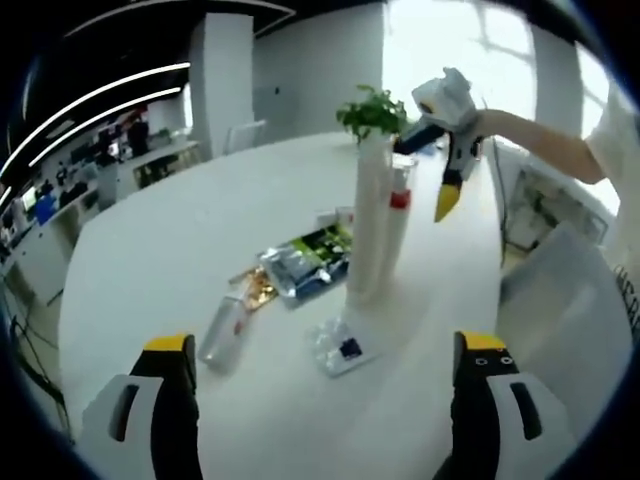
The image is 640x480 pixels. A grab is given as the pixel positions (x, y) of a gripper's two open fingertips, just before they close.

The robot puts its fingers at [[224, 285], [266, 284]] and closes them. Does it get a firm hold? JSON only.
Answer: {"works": false, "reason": "off_balance"}

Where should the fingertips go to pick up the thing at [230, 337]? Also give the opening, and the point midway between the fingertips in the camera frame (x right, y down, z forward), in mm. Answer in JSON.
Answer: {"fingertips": [[209, 315], [261, 328]], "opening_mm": 73, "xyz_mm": [-107, 97, 221]}

